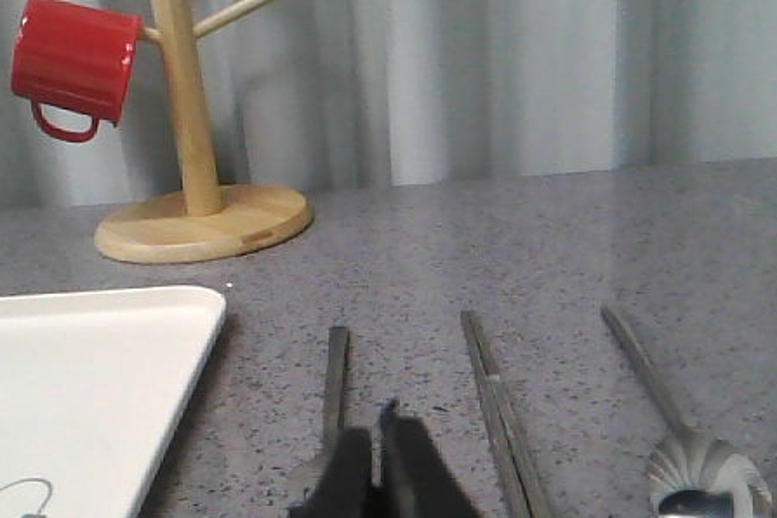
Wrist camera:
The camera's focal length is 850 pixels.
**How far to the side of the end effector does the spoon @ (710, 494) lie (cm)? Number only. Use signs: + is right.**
10.7

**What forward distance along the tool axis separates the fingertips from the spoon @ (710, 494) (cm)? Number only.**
13.5

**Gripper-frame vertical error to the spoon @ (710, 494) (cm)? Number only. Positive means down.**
9.9

